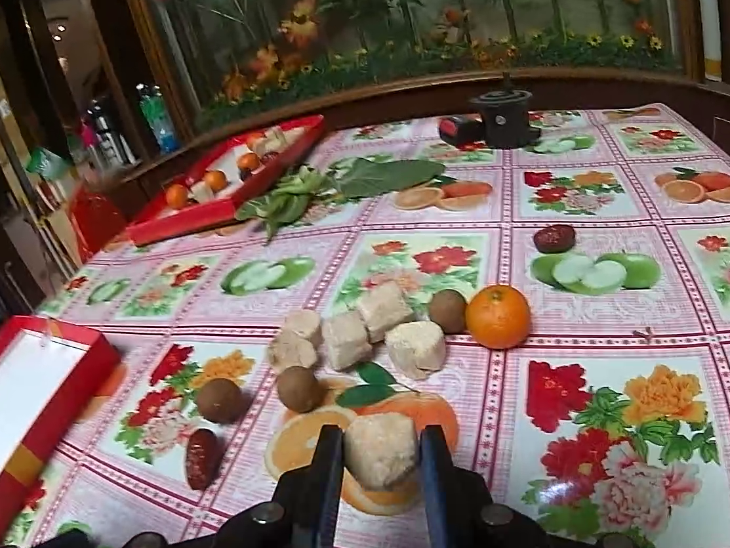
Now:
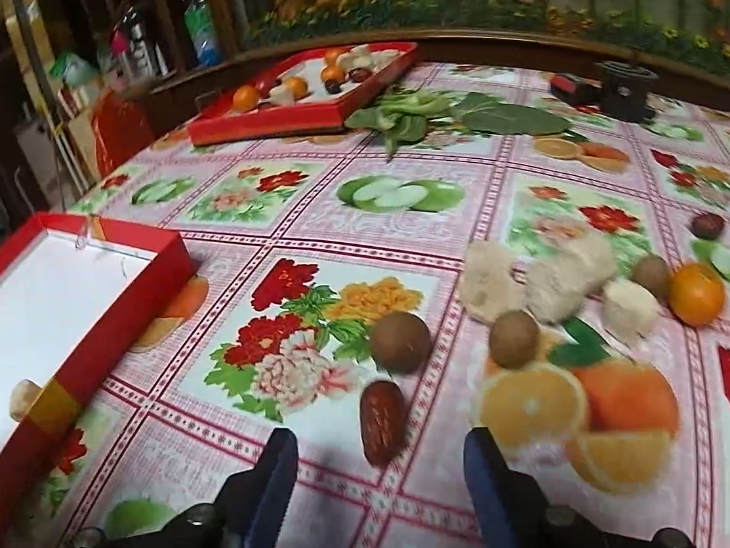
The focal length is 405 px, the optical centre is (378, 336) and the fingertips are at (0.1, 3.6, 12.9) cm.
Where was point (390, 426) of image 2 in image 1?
[201, 463]
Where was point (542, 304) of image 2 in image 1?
[331, 356]
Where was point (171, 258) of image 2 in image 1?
[97, 353]
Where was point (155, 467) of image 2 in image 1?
[82, 499]
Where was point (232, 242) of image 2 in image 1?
[146, 333]
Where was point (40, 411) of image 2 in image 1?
[14, 467]
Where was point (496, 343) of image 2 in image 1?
[281, 395]
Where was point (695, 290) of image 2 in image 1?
[484, 314]
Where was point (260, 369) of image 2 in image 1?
[145, 428]
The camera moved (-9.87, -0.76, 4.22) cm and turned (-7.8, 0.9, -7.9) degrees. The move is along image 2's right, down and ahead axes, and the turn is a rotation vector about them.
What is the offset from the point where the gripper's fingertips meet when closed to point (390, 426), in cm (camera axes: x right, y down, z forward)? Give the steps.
In image 1: (201, 463)
Lens distortion: too large to triangulate
Depth ≈ 13.8 cm
Right of the camera = (x - centre x) × depth / focal length = (390 - 378) × 13.8 / 405 = 0.4 cm
Down from the camera = (y - centre y) × depth / focal length = (426 - 336) × 13.8 / 405 = 3.1 cm
From the fingertips = (right, down, depth) - fingertips = (0.4, 3.1, 13.8) - (0.1, 3.6, 12.9) = (0.3, -0.5, 0.9) cm
Would the fingertips close on that exact spot? maybe
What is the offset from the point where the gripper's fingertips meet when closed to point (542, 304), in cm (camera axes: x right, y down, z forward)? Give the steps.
In image 1: (331, 356)
Lens distortion: small
Corrected for the turn = (331, 356) rotated by (7.8, -0.9, 7.9) degrees = (326, 294)
Disparity in x = 326 - 542 = -216 px
Pixels from centre = 326 - 378 = -52 px
Depth = (focal length × move right - pixels from centre × move ahead) / disparity = (405 × (-9.87) - (-52) × 4.22) / (-216) = (-3997.35 - (-219.44)) / (-216) = -3777.91 / (-216) = 17.5 cm
Right of the camera ≈ 7.5 cm
Down from the camera ≈ -1.5 cm
From the fingertips = (right, down, depth) - fingertips = (7.5, -1.5, 17.5) - (0.1, 3.6, 12.9) = (7.4, -5.1, 4.6) cm
Would the fingertips close on that exact spot? no
